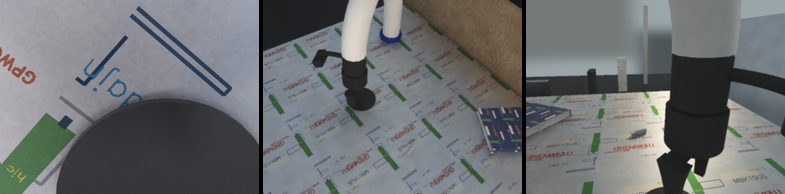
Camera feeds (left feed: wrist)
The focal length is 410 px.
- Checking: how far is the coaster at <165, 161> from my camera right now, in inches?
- approx. 7.2 inches
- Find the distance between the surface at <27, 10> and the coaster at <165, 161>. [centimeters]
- approx. 8.7 centimeters
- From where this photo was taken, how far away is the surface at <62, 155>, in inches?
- approx. 7.3 inches
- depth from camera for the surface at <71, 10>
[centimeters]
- approx. 16.0 centimeters
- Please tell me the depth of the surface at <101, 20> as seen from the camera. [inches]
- approx. 6.4 inches
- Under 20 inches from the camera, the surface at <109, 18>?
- yes
